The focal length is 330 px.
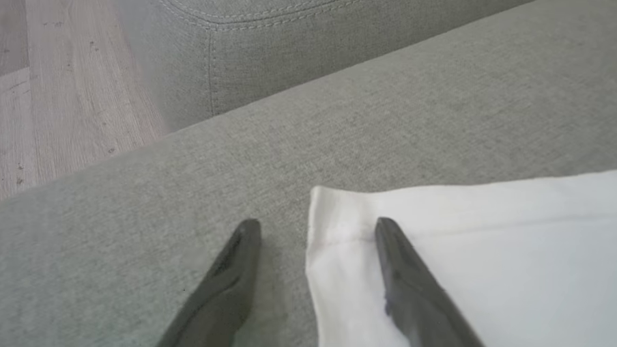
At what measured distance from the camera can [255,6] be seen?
0.823 feet

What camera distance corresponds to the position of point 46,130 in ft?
2.14

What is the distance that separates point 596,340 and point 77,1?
1.17m

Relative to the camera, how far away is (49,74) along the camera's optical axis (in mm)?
739

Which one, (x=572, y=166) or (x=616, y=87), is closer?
(x=572, y=166)

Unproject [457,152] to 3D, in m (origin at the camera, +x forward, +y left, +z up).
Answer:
(0.120, -0.054, 0.007)

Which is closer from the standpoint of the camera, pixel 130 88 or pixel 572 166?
pixel 572 166

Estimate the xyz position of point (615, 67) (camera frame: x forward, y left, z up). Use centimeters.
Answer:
(14.7, -13.9, 4.9)

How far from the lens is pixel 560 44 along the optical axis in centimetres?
16.4

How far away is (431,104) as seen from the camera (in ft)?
0.47

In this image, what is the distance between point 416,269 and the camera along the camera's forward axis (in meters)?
0.08

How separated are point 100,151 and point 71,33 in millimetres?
402

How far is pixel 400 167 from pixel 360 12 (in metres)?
0.19

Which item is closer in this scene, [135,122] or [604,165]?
[604,165]

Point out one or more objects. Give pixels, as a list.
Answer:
- white sleeve (562, 283)

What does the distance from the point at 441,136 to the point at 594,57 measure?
3.82 inches

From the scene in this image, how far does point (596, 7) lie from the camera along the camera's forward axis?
0.630 ft

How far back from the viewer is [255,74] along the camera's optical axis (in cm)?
25.9
